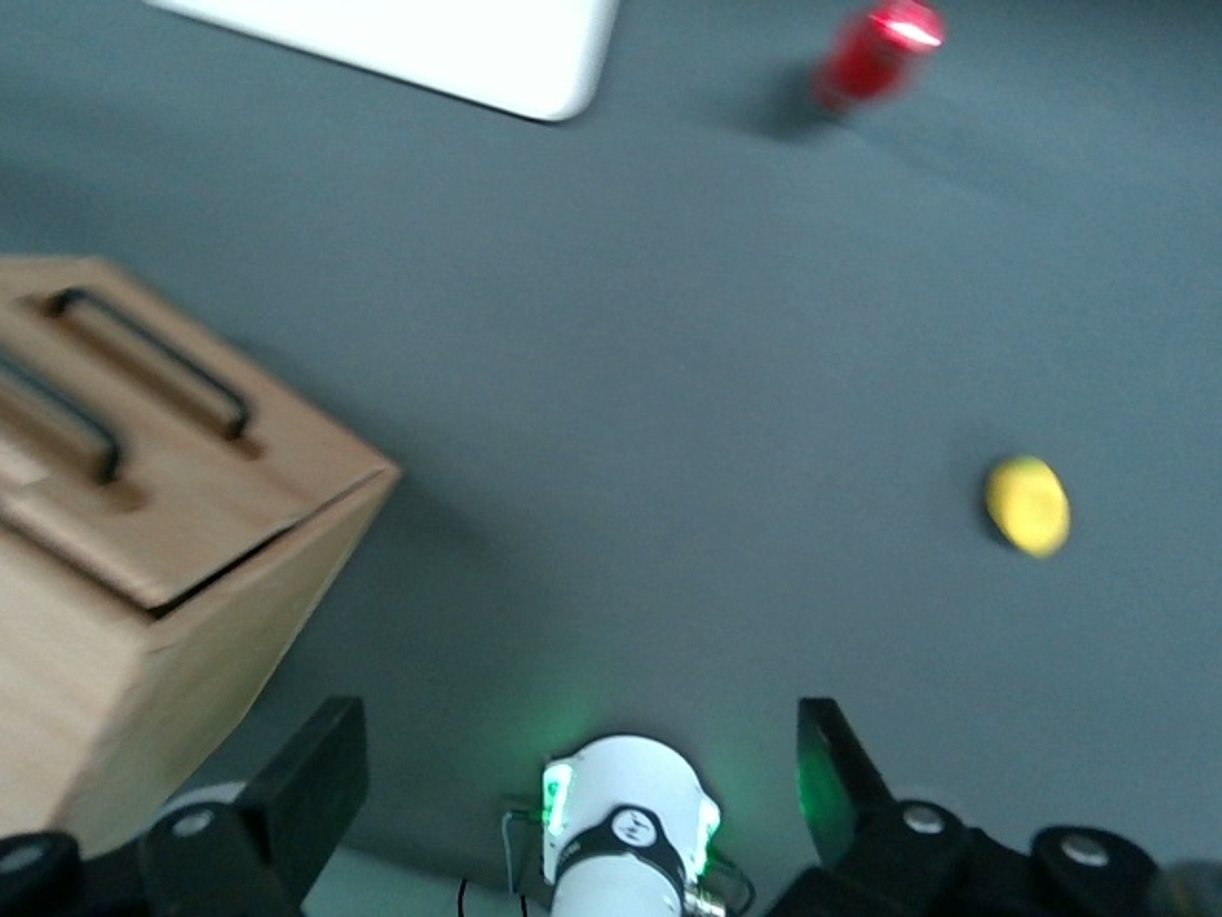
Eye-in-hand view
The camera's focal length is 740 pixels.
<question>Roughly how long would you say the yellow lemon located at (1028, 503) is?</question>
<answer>~87 mm.</answer>
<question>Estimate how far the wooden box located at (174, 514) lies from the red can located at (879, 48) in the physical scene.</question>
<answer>~484 mm.</answer>
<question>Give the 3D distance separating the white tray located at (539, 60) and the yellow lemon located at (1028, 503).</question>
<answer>~546 mm.</answer>
